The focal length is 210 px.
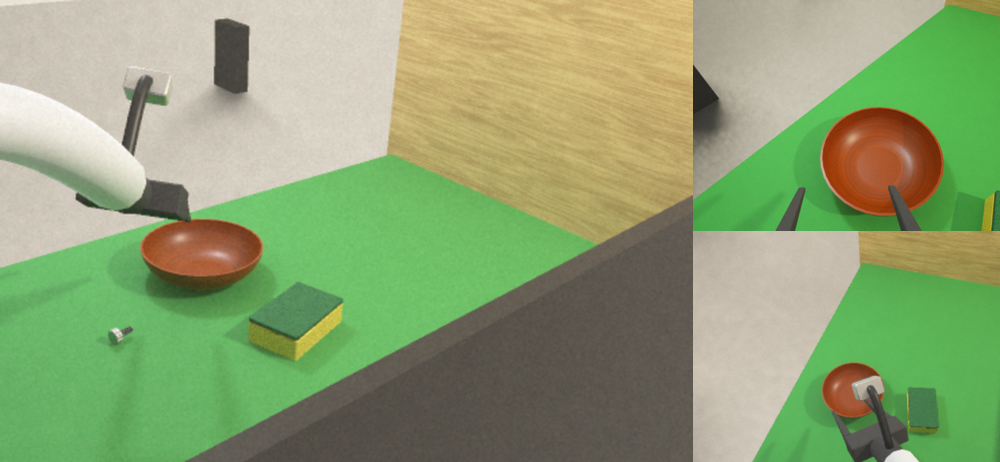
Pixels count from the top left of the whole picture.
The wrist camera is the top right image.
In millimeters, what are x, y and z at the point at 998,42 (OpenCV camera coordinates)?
(366, -175, 511)

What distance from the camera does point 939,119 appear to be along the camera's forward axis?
37.9cm

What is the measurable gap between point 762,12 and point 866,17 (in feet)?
3.76

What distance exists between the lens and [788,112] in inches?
51.83

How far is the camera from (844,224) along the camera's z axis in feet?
0.92

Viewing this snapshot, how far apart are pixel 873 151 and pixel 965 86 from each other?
0.24 metres

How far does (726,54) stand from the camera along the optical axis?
5.934ft

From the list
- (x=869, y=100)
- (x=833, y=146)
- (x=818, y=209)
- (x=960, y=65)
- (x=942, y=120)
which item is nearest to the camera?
(x=818, y=209)

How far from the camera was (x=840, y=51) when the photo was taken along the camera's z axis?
169.5cm

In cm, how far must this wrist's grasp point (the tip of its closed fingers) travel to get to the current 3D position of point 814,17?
222.9

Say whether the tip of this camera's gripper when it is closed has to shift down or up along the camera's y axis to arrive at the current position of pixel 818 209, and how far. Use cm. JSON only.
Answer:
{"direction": "down", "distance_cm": 6.8}

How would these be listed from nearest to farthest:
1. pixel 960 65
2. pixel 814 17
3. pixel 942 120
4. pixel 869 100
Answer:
pixel 942 120
pixel 869 100
pixel 960 65
pixel 814 17

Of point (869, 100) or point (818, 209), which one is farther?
point (869, 100)

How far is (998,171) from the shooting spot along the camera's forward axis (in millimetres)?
310

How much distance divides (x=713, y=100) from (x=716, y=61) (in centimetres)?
50.5

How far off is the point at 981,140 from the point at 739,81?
5.251 ft

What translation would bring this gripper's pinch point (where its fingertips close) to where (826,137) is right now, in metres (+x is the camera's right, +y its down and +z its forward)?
(-0.030, -0.030, 0.133)

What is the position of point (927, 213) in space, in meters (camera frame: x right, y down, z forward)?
(0.107, 0.130, 0.282)

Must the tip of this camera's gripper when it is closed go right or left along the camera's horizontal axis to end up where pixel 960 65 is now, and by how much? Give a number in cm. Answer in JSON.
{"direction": "right", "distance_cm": 25.0}

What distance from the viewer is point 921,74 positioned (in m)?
0.46

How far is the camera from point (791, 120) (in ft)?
4.17

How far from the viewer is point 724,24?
7.204 ft

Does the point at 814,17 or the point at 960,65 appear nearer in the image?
the point at 960,65

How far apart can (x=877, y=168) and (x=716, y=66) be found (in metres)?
1.83

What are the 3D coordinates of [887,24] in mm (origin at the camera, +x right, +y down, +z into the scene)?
(374, -820, 1914)

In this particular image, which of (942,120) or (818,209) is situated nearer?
(818,209)

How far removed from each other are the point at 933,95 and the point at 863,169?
0.692 ft
